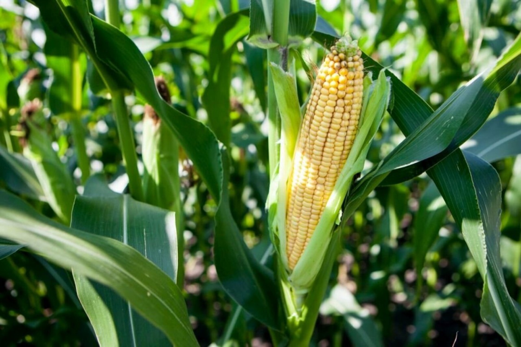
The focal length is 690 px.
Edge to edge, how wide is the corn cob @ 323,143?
4.0 cm.
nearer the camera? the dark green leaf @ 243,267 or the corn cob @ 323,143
The corn cob.
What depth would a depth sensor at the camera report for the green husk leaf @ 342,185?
54.8 cm.
